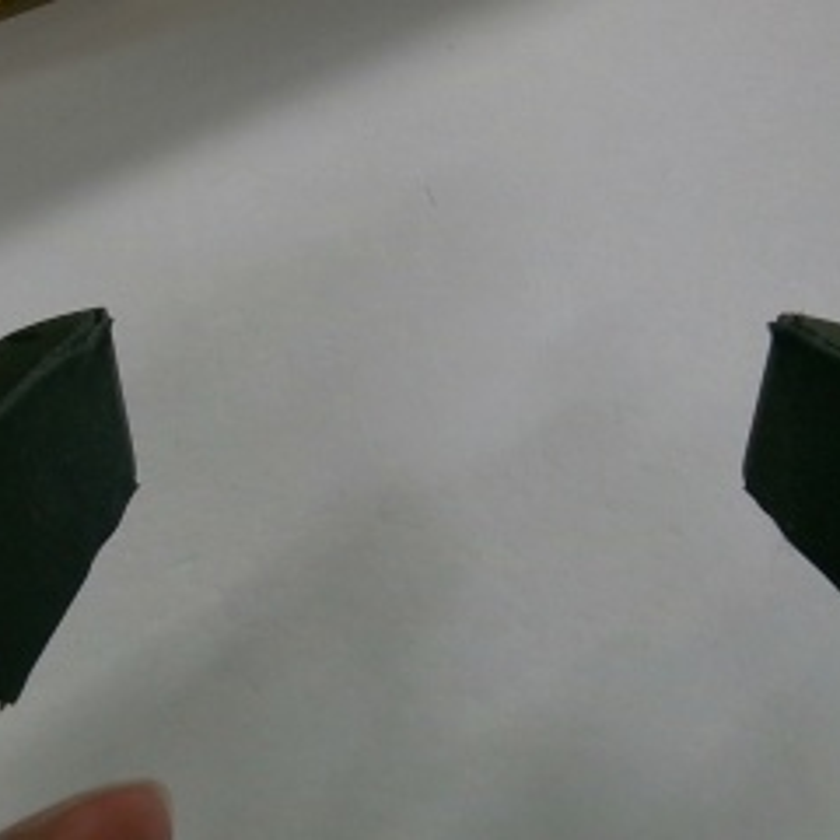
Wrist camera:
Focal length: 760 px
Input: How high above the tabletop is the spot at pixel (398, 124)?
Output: approximately 0.0 cm
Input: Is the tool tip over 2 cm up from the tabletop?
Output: yes
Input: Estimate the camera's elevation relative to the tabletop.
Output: approximately 13.7 cm
